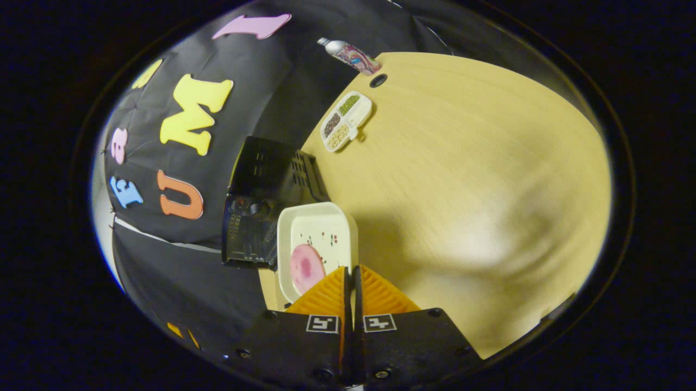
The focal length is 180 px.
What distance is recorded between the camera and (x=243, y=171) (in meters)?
0.259

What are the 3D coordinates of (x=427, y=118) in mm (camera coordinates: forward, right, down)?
(207, 112, -133)

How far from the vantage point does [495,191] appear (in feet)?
0.419

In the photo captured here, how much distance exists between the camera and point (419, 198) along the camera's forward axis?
7.90 inches

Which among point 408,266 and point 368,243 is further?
point 368,243

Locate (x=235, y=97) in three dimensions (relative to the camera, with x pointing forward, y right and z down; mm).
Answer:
(389, -386, -392)

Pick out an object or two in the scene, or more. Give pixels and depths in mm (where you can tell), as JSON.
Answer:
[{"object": "white square plate", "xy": [321, 230], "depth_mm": 193}, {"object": "patterned bottle", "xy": [351, 54]}, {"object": "oven", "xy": [261, 190], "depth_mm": 255}]

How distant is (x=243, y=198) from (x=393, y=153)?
9.52 inches

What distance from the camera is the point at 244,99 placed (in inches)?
16.23

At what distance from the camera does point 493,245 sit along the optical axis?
0.386 feet

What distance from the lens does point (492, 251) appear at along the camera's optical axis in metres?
0.117

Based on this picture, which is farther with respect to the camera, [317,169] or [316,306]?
[317,169]

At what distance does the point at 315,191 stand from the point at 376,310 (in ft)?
0.933

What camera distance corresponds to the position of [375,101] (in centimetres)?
30.5

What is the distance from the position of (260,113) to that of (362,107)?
40.4cm

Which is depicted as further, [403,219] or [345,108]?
[345,108]

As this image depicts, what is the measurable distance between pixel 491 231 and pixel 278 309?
2.245 ft

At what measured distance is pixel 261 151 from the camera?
334 mm
